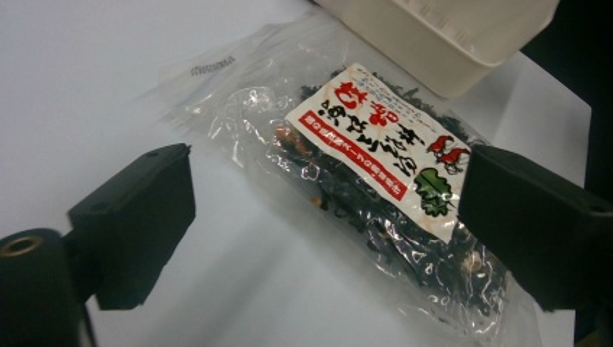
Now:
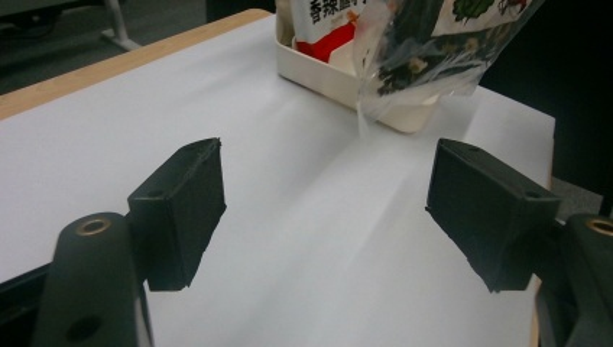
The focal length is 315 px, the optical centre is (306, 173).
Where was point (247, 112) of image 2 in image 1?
[236, 24]
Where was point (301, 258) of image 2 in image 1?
[300, 270]
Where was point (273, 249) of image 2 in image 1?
[261, 253]
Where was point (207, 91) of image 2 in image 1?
out of view
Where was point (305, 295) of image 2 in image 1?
[304, 333]
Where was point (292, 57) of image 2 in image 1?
out of view
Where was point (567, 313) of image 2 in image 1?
on the gripper
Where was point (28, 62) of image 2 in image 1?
out of view
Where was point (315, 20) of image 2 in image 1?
out of view
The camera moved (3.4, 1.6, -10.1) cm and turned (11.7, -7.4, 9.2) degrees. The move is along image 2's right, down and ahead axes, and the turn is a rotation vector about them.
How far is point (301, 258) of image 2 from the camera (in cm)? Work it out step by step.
Same point in image 1: (300, 270)
Lens distortion: small
With the camera's turn undone = (300, 270) rotated by (-11.7, 7.4, -9.2) degrees = (365, 344)
Shift in y = 344 - 258 = 86 px
Pixels from centre = 344 - 173 = 171 px
Depth = (focal length × move down - pixels from centre × move ahead) / shift = (315 × 1.6 - 171 × (-10.1)) / 86 = (504 - (-1727.1)) / 86 = 2231.1 / 86 = 25.9 cm
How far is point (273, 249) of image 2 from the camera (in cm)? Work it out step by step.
Same point in image 1: (261, 253)
Lens distortion: small
With the camera's turn undone = (261, 253) rotated by (-11.7, 7.4, -9.2) degrees = (320, 329)
Shift in y = 329 - 249 = 80 px
Pixels from centre = 329 - 173 = 156 px
Depth = (focal length × move down - pixels from centre × move ahead) / shift = (315 × 1.6 - 156 × (-10.1)) / 80 = (504 - (-1575.6)) / 80 = 2079.6 / 80 = 26.0 cm
